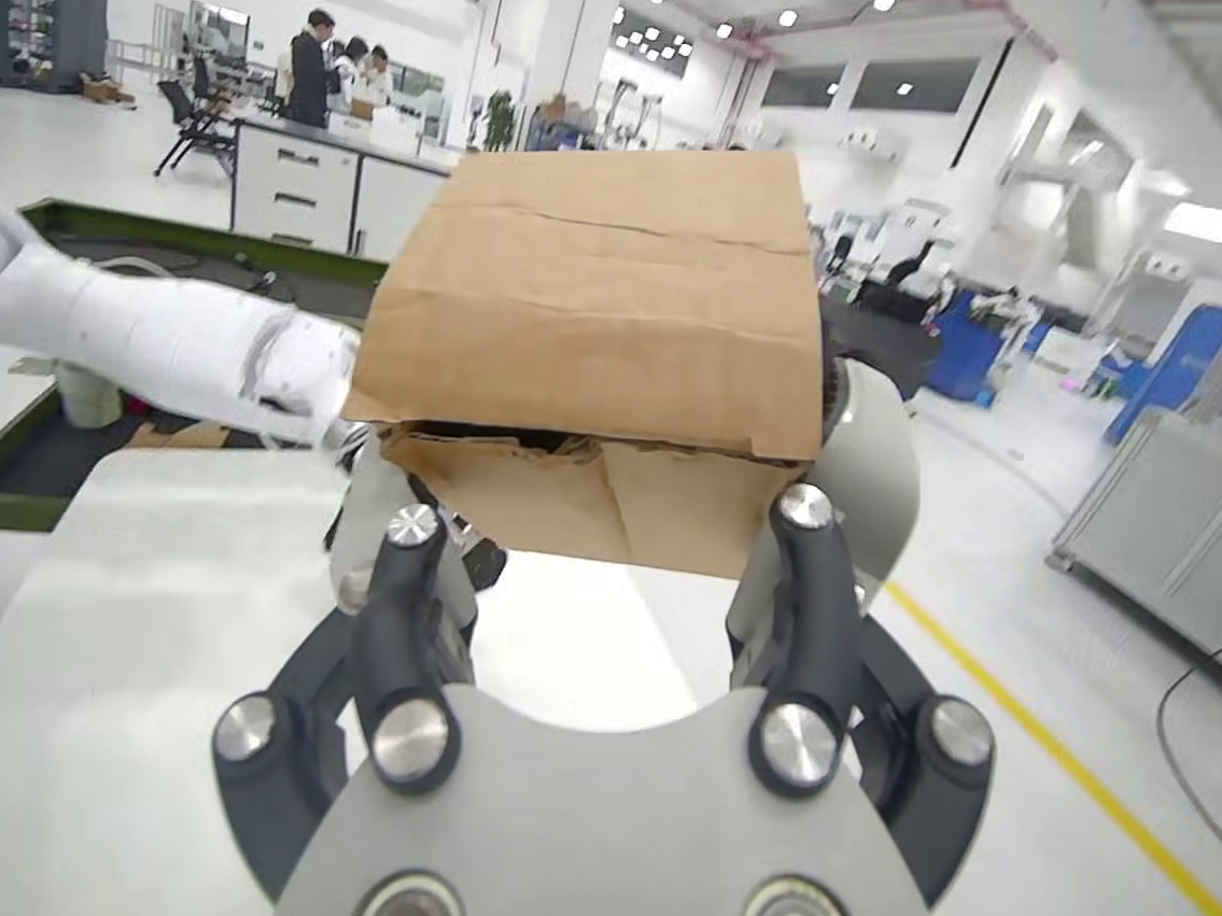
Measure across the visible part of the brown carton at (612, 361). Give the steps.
True size: about 7.5 cm
Edge pixels: (360, 356), (819, 366)
Size in pixels = sqrt((819 - 360)^2 + (366 - 356)^2) = 459 px
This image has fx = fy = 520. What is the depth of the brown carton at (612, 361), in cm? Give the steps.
Distance = focal length * true size / size in pixels = 520 * 7.5 / 459 = 8.5 cm
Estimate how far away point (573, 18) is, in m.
5.003
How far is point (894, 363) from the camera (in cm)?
318.6
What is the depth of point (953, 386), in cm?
419.7
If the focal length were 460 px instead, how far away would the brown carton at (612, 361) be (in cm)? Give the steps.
Distance = focal length * true size / size in pixels = 460 * 7.5 / 459 = 7.5 cm
